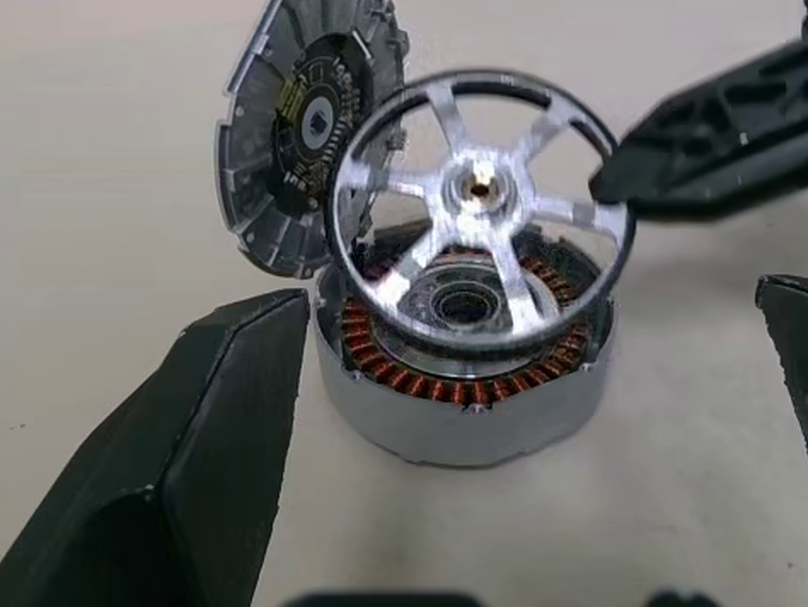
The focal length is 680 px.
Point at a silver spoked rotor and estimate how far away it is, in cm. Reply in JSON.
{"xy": [481, 198], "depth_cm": 16.5}
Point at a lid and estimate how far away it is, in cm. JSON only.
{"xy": [323, 62], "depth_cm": 15.8}
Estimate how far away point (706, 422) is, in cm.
19.0
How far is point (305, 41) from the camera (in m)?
0.15
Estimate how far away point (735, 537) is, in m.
0.16
